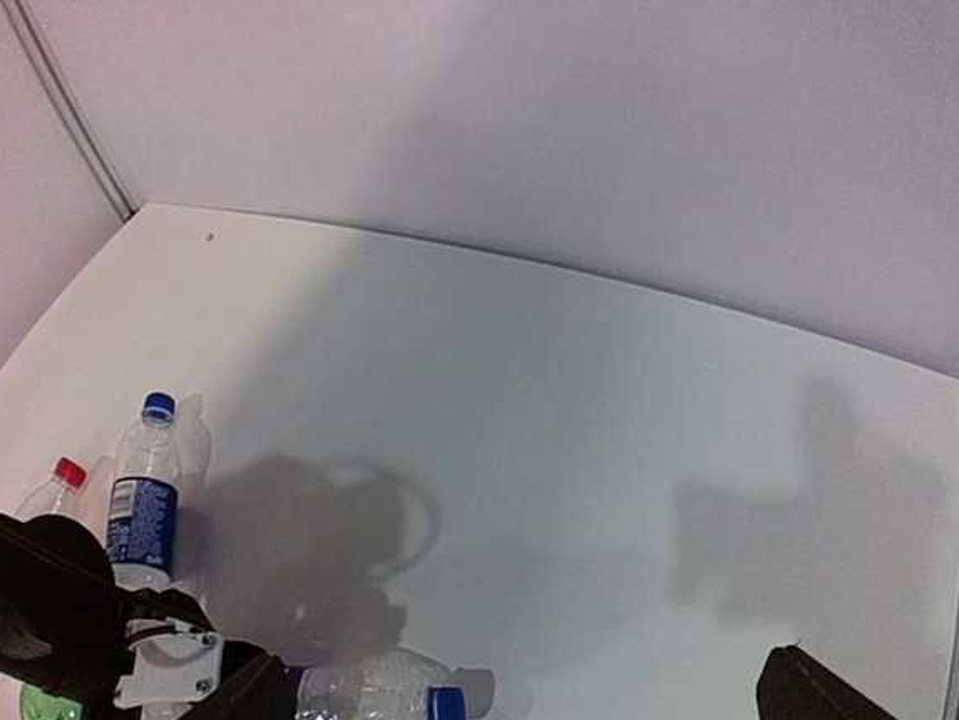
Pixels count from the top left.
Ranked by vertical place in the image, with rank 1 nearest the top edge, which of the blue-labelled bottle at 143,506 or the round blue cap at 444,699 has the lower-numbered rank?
the blue-labelled bottle
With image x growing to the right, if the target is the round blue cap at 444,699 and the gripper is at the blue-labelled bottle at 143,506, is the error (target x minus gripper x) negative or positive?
positive
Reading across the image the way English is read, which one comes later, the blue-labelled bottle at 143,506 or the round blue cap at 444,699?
the round blue cap
